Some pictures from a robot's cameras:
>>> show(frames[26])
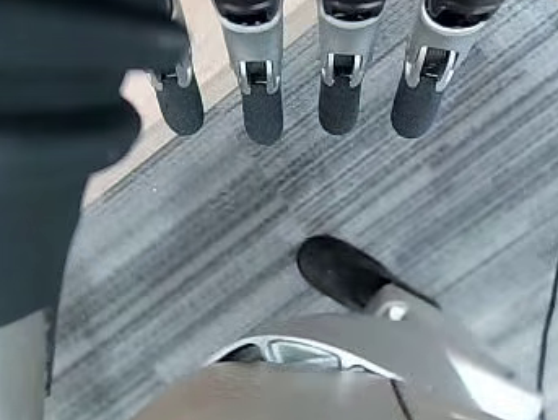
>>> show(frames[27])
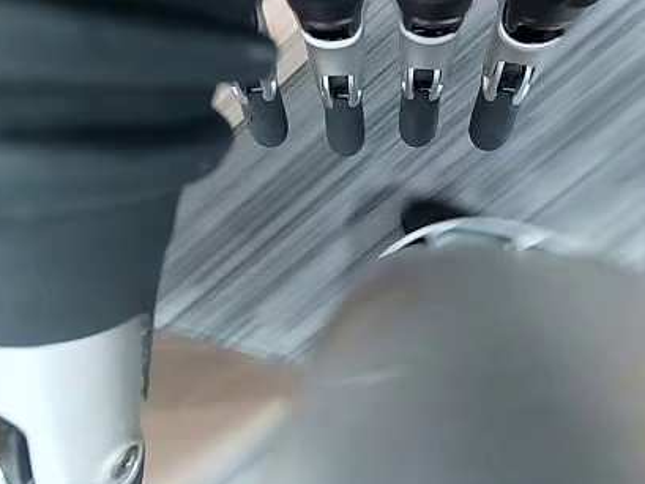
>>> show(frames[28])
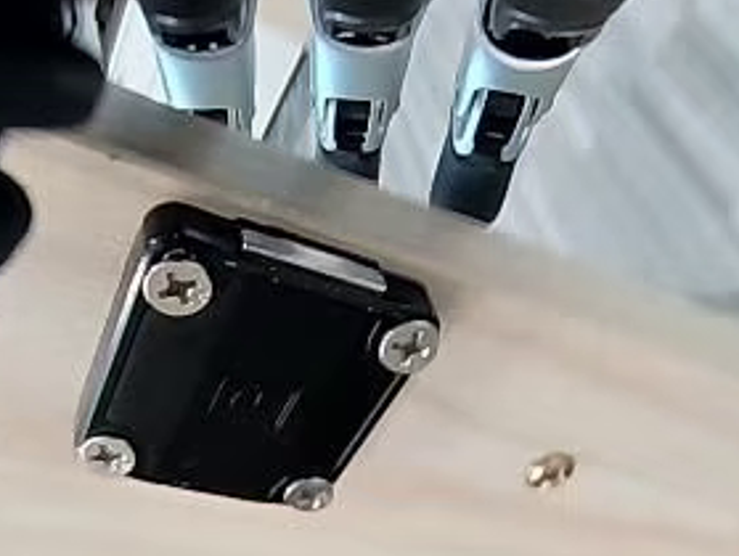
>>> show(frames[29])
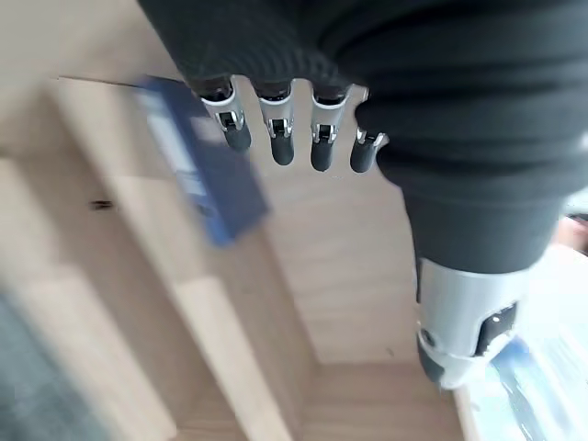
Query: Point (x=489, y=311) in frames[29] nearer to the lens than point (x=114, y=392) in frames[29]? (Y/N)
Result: Y.
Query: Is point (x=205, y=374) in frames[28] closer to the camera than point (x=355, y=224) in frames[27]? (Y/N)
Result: Y.
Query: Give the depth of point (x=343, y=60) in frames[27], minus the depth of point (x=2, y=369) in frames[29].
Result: -407 mm.
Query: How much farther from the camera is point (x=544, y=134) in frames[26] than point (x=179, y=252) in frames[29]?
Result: 155 mm.
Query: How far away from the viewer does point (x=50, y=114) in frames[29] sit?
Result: 419 mm.
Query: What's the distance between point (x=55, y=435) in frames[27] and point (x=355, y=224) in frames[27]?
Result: 572 mm.
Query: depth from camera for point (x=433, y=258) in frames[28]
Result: 116 mm.
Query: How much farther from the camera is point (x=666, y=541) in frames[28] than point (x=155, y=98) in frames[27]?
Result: 113 mm.
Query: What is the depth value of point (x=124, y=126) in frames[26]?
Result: 67 mm.
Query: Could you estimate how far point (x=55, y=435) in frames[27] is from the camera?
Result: 77 mm.
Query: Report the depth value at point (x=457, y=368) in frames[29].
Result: 80 mm.
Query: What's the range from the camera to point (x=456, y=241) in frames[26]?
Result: 605 mm.
